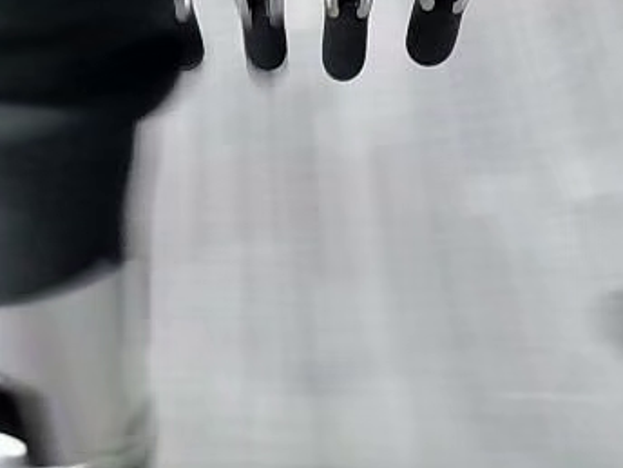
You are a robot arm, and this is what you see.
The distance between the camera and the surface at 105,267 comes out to 4.2 inches.
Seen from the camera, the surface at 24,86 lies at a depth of 2.3 inches.
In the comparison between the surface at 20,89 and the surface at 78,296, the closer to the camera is the surface at 20,89.
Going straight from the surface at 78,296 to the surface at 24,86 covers 2.3 inches.
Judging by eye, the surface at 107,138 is 2.7 inches from the camera.
